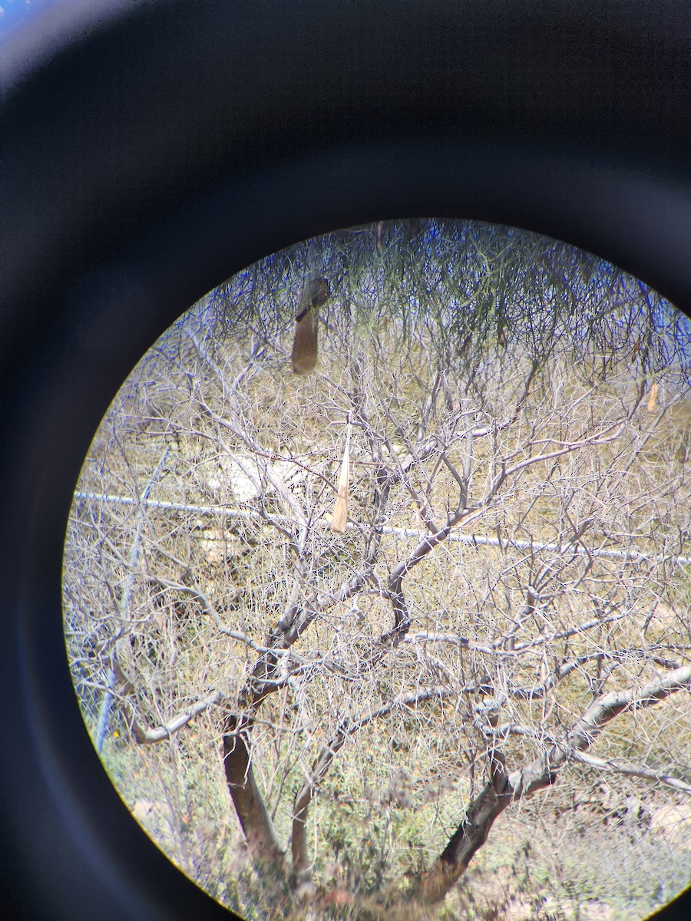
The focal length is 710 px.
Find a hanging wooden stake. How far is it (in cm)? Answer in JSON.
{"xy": [342, 488], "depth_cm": 215.7}
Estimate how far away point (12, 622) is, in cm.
198.5
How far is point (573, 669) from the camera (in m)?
2.100
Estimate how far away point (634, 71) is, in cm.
178.2
